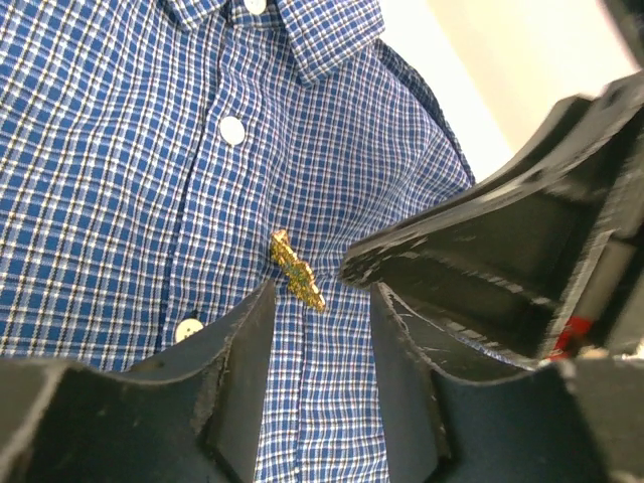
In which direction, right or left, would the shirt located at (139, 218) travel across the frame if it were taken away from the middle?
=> left
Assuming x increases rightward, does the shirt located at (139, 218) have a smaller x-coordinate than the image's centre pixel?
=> yes
